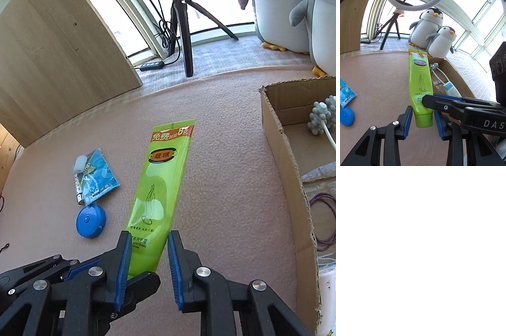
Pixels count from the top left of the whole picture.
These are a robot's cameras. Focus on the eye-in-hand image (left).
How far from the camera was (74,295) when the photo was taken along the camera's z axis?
0.174ft

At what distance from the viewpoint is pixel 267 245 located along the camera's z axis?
0.147 meters

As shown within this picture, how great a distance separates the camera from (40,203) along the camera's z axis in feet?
1.091

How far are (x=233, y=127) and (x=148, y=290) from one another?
210mm

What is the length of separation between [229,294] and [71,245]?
258 mm

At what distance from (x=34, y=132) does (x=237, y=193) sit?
63.9 cm

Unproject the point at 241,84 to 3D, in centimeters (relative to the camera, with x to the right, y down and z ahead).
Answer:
(12.1, -13.7, 26.5)

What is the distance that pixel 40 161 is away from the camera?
43.5 centimetres

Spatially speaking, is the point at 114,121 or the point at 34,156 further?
the point at 34,156

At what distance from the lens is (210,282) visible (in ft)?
0.222

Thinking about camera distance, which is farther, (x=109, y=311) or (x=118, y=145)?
(x=118, y=145)

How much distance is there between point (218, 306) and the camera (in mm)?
53

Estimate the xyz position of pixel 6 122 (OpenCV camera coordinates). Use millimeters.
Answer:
(-577, -192, 470)

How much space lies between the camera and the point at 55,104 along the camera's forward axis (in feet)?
1.397

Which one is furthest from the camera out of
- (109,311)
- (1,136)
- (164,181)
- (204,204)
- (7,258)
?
(1,136)

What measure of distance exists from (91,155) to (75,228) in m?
0.131

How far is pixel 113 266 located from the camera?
0.077 metres
